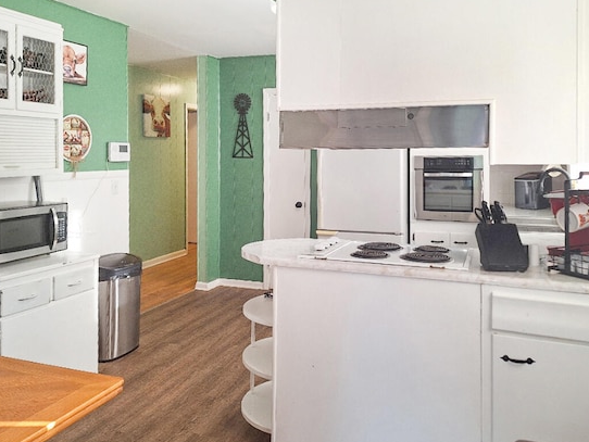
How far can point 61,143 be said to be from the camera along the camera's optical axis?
11.9ft

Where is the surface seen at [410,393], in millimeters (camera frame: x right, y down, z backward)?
(485, 724, -2328)

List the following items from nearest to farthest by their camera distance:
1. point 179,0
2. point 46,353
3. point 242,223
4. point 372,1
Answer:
point 372,1, point 46,353, point 179,0, point 242,223

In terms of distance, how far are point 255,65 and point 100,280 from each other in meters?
3.08

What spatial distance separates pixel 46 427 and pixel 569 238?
2.08 m

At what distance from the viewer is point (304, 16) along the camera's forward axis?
8.61 feet

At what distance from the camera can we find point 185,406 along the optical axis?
10.3ft

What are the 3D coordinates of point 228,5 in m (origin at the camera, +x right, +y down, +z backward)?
(-0.48, -1.56, -4.11)

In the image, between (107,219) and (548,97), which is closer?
(548,97)

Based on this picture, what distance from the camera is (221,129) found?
19.9 feet

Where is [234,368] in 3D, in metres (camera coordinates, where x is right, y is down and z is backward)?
(-0.40, 0.99, -3.73)

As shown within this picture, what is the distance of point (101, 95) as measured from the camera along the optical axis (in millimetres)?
4469

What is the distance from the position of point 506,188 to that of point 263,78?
3.16 meters

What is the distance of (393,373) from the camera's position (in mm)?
2354

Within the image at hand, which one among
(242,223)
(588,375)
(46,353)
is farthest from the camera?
(242,223)

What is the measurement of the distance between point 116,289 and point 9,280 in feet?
3.19

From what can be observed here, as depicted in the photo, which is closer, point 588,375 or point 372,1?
point 588,375

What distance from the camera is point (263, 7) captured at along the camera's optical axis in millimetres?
4149

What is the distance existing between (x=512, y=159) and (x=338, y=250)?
89cm

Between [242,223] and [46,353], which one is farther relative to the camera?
[242,223]

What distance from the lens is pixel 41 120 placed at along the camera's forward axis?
11.3 ft

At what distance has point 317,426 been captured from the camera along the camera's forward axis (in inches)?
97.9

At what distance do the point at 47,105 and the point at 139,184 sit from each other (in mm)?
3626
